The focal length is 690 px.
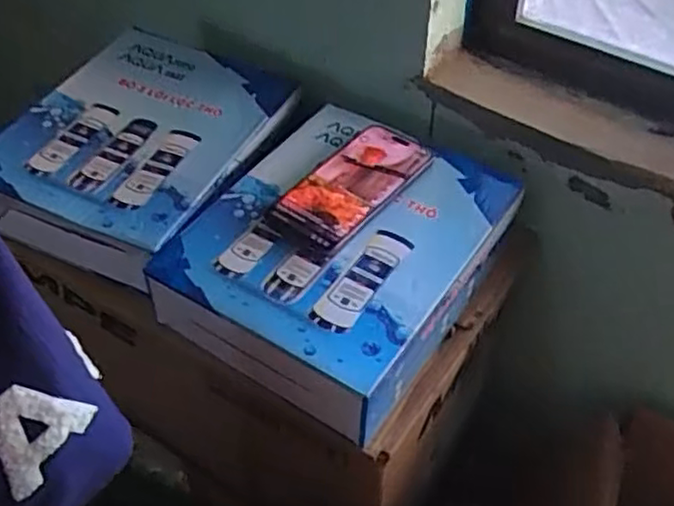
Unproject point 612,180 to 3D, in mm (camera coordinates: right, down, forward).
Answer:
(243, -64, 610)

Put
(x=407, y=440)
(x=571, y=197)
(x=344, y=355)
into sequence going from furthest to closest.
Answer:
(x=571, y=197) → (x=407, y=440) → (x=344, y=355)

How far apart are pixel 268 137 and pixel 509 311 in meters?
0.31

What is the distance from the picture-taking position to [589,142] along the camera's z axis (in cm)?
59.4

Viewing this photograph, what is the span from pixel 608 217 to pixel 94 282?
47.8cm

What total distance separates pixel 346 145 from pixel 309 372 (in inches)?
9.56

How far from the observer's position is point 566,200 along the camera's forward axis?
0.64m

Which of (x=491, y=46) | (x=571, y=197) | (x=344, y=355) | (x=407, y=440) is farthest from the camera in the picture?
(x=491, y=46)

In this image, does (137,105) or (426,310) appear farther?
(137,105)

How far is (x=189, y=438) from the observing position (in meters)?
0.74

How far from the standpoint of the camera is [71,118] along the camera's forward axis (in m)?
0.70

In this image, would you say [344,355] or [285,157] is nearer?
[344,355]

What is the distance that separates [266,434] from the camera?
0.62 meters

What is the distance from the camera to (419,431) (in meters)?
0.58

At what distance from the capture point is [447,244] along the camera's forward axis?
1.870 ft

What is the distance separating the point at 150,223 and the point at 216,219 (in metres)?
0.06

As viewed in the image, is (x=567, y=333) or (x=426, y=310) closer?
(x=426, y=310)

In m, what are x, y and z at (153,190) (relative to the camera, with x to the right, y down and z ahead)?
(-0.168, -0.057, 0.630)

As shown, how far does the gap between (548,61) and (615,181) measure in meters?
0.14

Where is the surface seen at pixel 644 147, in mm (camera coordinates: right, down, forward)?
(262, -90, 590)

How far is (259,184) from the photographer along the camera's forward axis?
2.077ft

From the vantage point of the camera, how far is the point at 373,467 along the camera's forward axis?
1.800ft

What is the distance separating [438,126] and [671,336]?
29.8 centimetres
